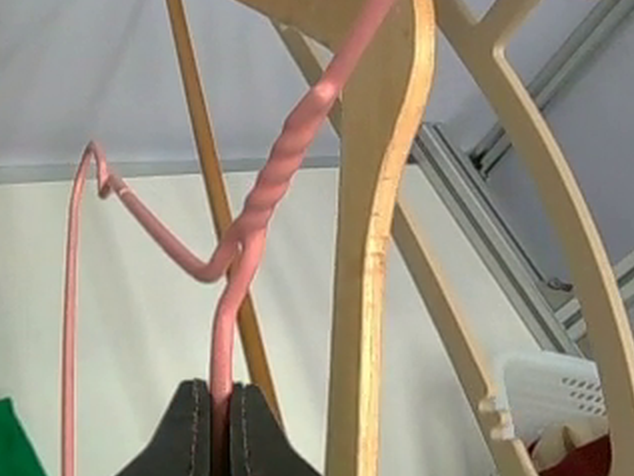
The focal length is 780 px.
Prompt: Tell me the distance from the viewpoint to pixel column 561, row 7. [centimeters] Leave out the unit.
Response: 93.8

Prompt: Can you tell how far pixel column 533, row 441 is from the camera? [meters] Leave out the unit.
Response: 0.794

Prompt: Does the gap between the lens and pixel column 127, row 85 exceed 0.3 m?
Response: Yes.

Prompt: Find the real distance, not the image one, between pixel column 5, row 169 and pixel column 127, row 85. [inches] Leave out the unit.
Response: 5.7

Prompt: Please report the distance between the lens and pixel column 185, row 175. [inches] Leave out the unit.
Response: 33.0

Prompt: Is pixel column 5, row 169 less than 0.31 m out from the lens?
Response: No.

